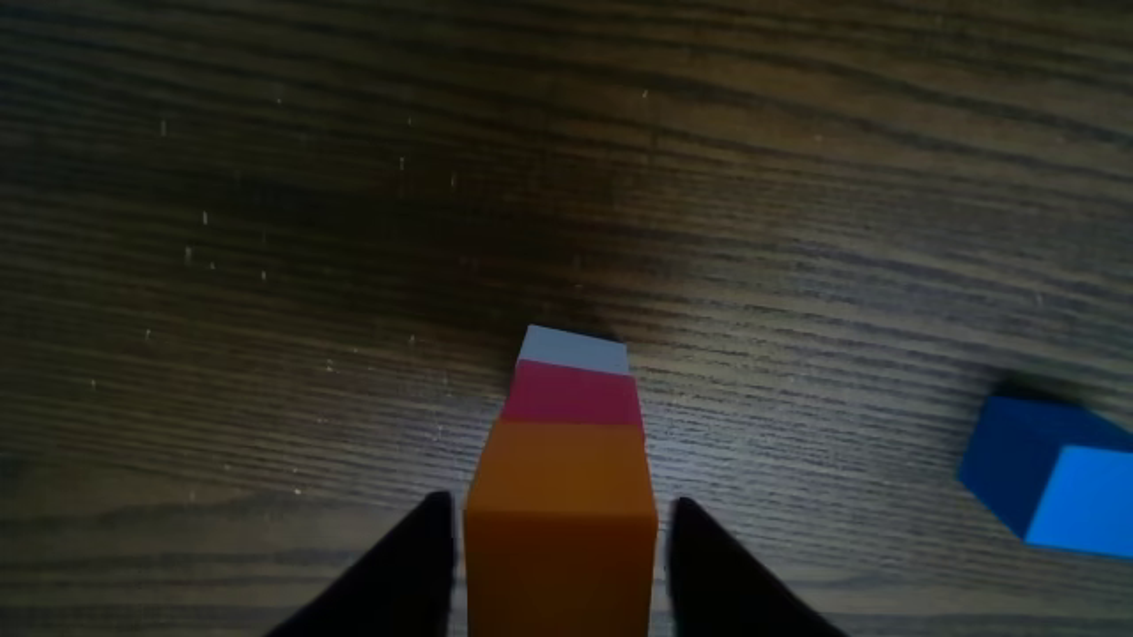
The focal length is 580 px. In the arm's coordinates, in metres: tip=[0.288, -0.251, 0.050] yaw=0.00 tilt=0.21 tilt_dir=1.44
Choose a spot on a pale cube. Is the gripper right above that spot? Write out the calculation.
Pale cube: at (574, 347)
Going straight down, the gripper lands at: (555, 532)
Gap right in the image ≈ 0.003 m
Gap up in the image ≈ 0.017 m
Image right, in the arm's axes = (cos(yaw), sin(yaw)) = (cos(0.00), sin(0.00)) = (1.000, 0.000)
Image up, in the arm's axes = (-sin(yaw), cos(yaw)) = (0.000, 1.000)
Move = gap right × image right + gap up × image up = 0.003 × (1.000, 0.000) + 0.017 × (0.000, 1.000) = (0.003, 0.017) m
New position = tip + move = (0.288, -0.251) + (0.003, 0.017) = (0.291, -0.234) m
Length of the move = √(0.003² + 0.017²) = 0.017 m
Lined up (within 0.02 m)? 0.017 < 0.02, so yes
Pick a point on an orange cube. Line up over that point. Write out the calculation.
Orange cube: at (558, 514)
Going straight down, the gripper lands at: (555, 532)
Gap right in the image ≈ 0.001 m
Gap up in the image ≈ 0.015 m
Image right, in the arm's axes = (cos(yaw), sin(yaw)) = (cos(0.00), sin(0.00)) = (1.000, 0.000)
Image up, in the arm's axes = (-sin(yaw), cos(yaw)) = (0.000, 1.000)
Move = gap right × image right + gap up × image up = 0.001 × (1.000, 0.000) + 0.015 × (0.000, 1.000) = (0.001, 0.015) m
New position = tip + move = (0.288, -0.251) + (0.001, 0.015) = (0.289, -0.236) m
Length of the move = √(0.001² + 0.015²) = 0.015 m
Lined up already (within 0.02 m)? 0.015 < 0.02, so yes
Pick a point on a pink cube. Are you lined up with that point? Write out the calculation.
Pink cube: at (570, 393)
Going straight down, the gripper lands at: (555, 532)
Gap right in the image ≈ 0.002 m
Gap up in the image ≈ 0.016 m
Image right, in the arm's axes = (cos(yaw), sin(yaw)) = (cos(0.00), sin(0.00)) = (1.000, 0.000)
Image up, in the arm's axes = (-sin(yaw), cos(yaw)) = (0.000, 1.000)
Move = gap right × image right + gap up × image up = 0.002 × (1.000, 0.000) + 0.016 × (0.000, 1.000) = (0.002, 0.016) m
New position = tip + move = (0.288, -0.251) + (0.002, 0.016) = (0.290, -0.235) m
Length of the move = √(0.002² + 0.016²) = 0.016 m
Lined up (within 0.02 m)? 0.016 < 0.02, so yes
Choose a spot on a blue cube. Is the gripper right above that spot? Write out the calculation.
Blue cube: at (1054, 478)
Going straight down, the gripper lands at: (555, 532)
Gap right in the image ≈ 0.109 m
Gap up in the image ≈ -0.007 m, after correcting for the viewing angle (in raw pixels, the point is above the landing spot)
Image right, in the arm's axes = (cos(yaw), sin(yaw)) = (cos(0.00), sin(0.00)) = (1.000, 0.000)
Image up, in the arm's axes = (-sin(yaw), cos(yaw)) = (0.000, 1.000)
Move = gap right × image right + gap up × image up = 0.109 × (1.000, 0.000) + (-0.007) × (0.000, 1.000) = (0.109, -0.007) m
New position = tip + move = (0.288, -0.251) + (0.109, -0.007) = (0.397, -0.258) m
Length of the move = √(0.109² + (-0.007)²) = 0.109 m
Lined up (within 0.02 m)? 0.109 ≥ 0.02, so no
